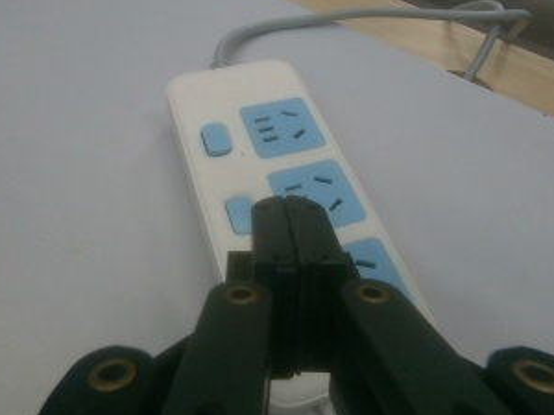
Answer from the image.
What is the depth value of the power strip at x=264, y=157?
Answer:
About 182 millimeters.
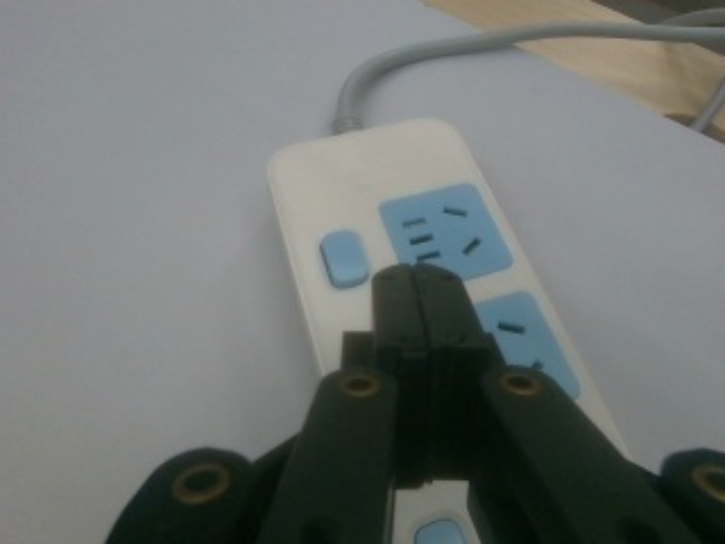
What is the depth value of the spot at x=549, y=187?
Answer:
About 203 millimeters.
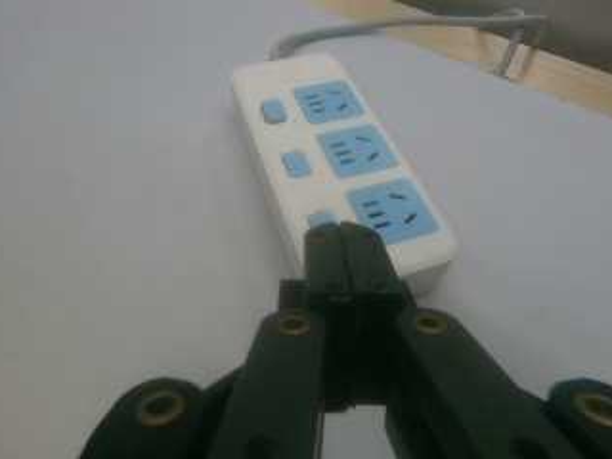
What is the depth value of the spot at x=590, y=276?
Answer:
About 212 millimeters.
